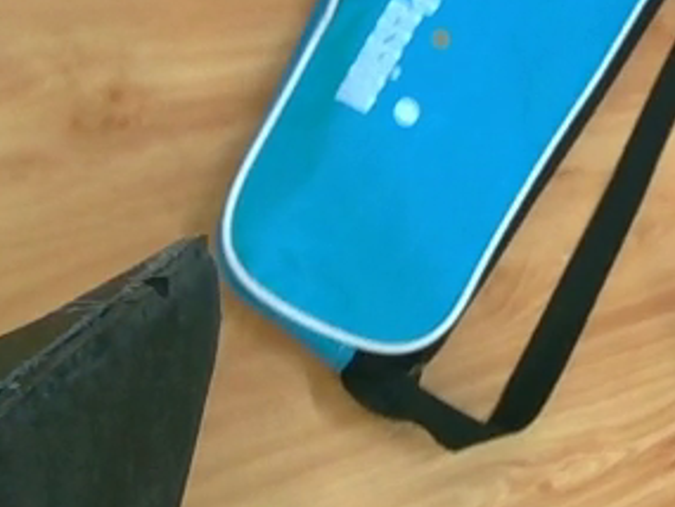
The point at (503,17) has a depth from the camera of 444 mm.
A straight line from the point at (27,8) to the point at (41,5) would be 5 mm long.
The point at (415,453) lies at a distance from the point at (159,178) of about 147 mm.
The distance between the lens and the point at (415,453) is 415 mm.
The estimated depth of the point at (41,5) from the camera is 424 mm.
The estimated distance from the point at (474,441) to the point at (119,207) is 165 mm.
In camera coordinates, the point at (159,178) has a depth of 418 mm.
